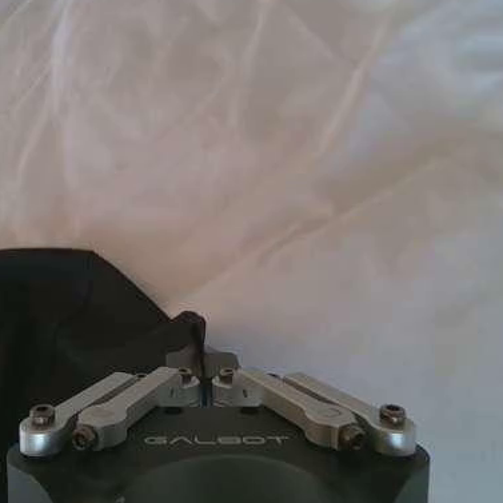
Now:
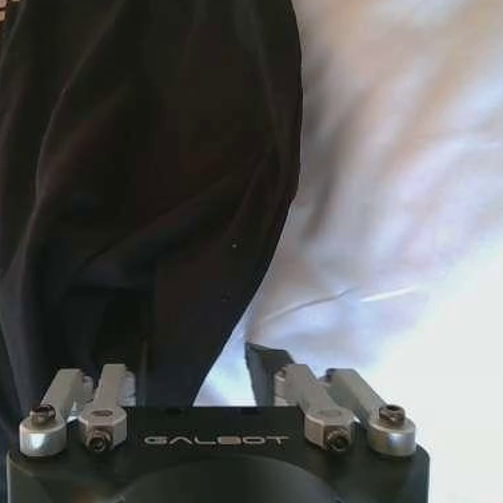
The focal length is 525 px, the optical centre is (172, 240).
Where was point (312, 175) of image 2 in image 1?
out of view
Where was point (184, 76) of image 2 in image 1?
out of view
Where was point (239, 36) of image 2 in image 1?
out of view
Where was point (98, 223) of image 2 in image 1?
out of view
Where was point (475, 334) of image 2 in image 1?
out of view
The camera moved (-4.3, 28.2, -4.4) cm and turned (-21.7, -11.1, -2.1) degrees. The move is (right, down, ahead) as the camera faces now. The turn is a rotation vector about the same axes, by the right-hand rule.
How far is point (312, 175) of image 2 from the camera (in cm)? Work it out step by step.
Match in image 1: out of view, so can't triangulate
Depth ≈ 23.5 cm
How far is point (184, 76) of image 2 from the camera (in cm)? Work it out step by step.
Match in image 1: out of view, so can't triangulate
Depth ≈ 29.5 cm
